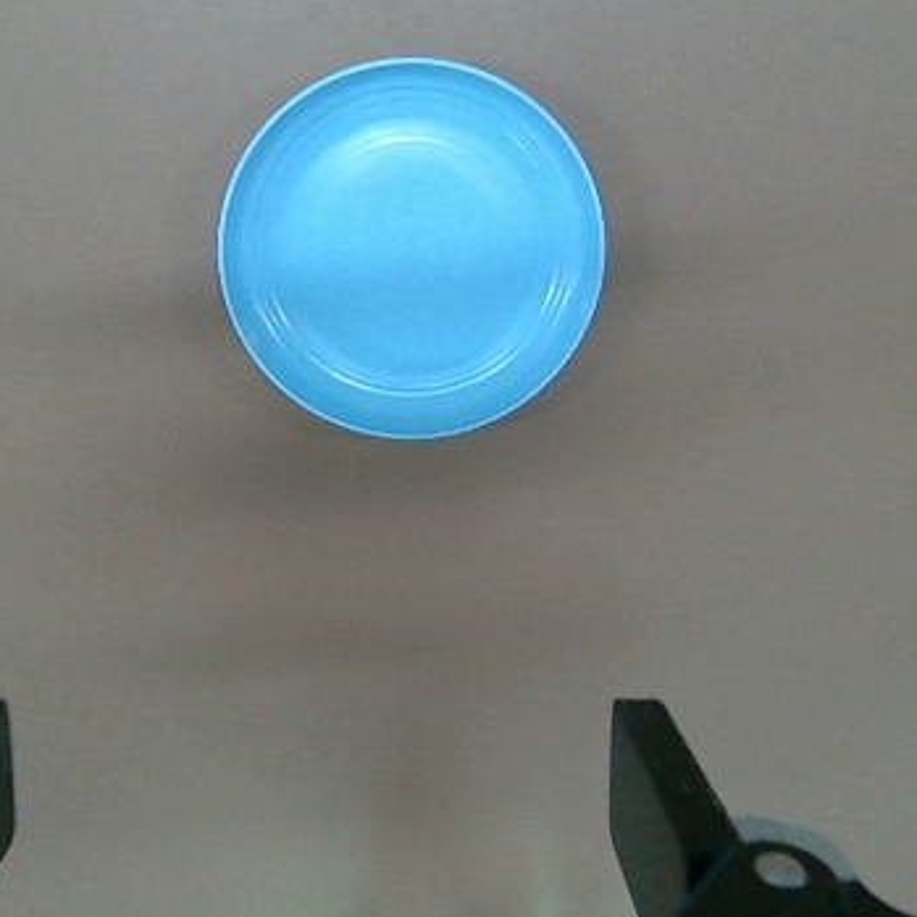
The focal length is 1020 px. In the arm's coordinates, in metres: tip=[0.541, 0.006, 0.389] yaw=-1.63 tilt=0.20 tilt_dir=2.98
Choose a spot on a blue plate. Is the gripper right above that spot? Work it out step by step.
Blue plate: at (413, 219)
Spot straight below the gripper: (372, 246)
Error right in the picture ≈ 0.022 m
Error up in the picture ≈ 0.013 m
Picture right, in the arm's axes = (cos(yaw), sin(yaw)) = (cos(-1.63), sin(-1.63)) = (-0.059, -0.998)
Picture up, in the arm's axes = (-sin(yaw), cos(yaw)) = (0.998, -0.059)
Move = error right × picture right + error up × picture up = 0.022 × (-0.059, -0.998) + 0.013 × (0.998, -0.059) = (0.012, -0.023) m
New position = tip + move = (0.541, 0.006) + (0.012, -0.023) = (0.553, -0.017) m
Distance to move = √(0.012² + (-0.023)²) = 0.026 m
Lined up (within 0.02 m)? 0.026 ≥ 0.02, so no
